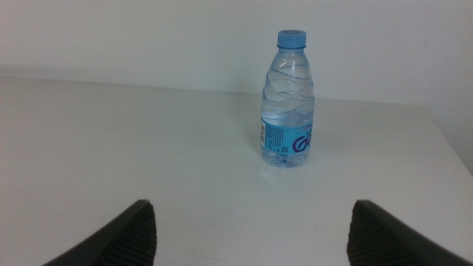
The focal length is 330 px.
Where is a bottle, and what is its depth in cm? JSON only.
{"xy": [288, 99], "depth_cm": 38.2}
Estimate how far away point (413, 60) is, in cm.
56.5
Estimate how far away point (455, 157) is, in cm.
45.3
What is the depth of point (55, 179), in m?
0.413
